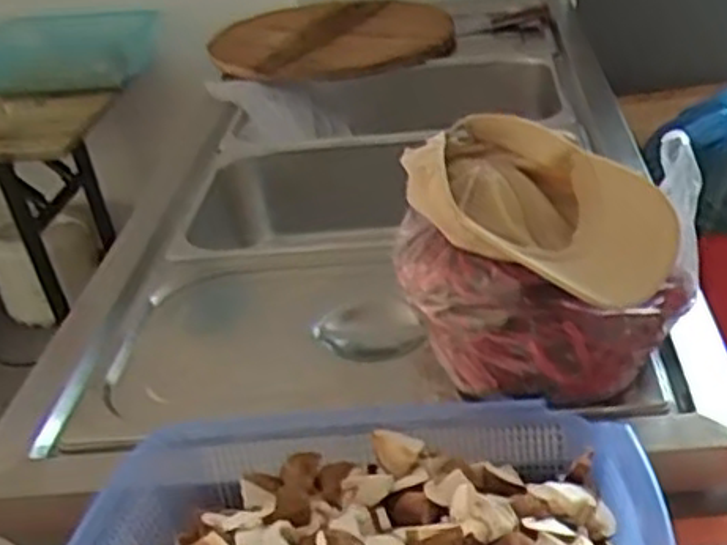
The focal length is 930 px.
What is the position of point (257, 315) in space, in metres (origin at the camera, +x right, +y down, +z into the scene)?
(-0.102, 0.043, 0.941)

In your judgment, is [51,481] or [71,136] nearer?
[51,481]

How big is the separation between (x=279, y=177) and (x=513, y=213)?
1.734 feet

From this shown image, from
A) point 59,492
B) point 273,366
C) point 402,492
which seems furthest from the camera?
point 273,366

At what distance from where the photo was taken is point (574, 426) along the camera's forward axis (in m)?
0.680

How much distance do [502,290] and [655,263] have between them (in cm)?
13.1

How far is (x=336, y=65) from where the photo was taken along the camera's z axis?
4.786 feet

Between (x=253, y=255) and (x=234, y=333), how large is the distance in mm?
137

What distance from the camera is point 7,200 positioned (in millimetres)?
1890

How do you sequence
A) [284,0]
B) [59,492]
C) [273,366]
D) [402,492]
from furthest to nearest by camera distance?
[284,0]
[273,366]
[59,492]
[402,492]

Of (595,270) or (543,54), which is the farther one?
(543,54)

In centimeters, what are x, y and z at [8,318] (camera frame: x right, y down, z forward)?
(-74.4, 10.0, 208.9)

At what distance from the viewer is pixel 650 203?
2.550 ft

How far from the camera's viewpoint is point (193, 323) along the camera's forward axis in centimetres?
92.3

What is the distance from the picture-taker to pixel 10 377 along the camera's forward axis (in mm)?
2054

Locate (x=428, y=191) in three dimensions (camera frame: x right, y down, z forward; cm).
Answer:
(5.4, -6.6, 76.2)

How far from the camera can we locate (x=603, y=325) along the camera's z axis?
0.755m

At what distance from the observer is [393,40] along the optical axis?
152.6 cm

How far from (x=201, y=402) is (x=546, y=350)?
1.008 feet

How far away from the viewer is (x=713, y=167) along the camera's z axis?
4.966 ft

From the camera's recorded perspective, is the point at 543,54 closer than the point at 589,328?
No

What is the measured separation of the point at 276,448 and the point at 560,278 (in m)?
0.262

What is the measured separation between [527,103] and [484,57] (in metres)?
0.139
